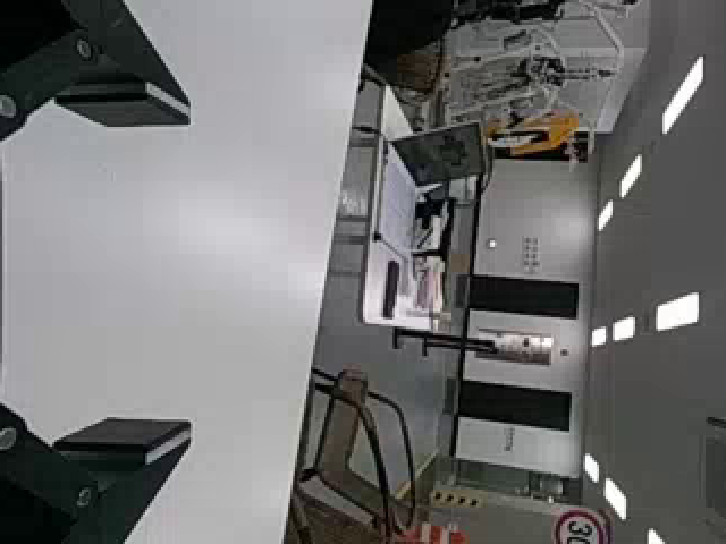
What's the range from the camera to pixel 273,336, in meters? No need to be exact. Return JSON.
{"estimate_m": 0.51}
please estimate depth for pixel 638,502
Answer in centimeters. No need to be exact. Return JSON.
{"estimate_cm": 532}
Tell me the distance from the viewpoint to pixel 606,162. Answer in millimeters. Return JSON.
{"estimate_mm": 8662}
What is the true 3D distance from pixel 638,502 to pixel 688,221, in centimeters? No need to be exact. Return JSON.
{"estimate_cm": 324}
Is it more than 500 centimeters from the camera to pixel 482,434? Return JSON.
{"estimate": true}
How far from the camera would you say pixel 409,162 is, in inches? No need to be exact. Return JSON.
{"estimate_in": 53}
